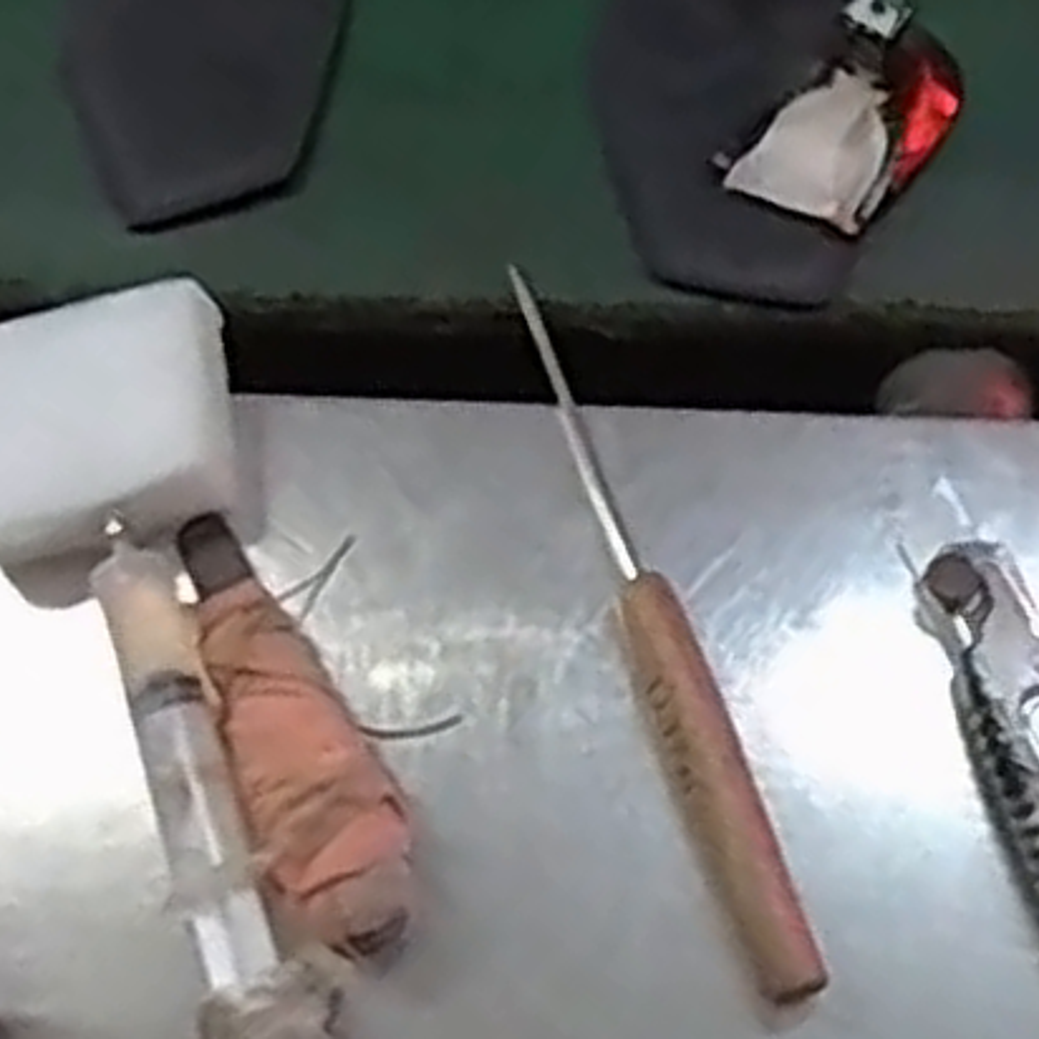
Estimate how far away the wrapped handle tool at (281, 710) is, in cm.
39.0
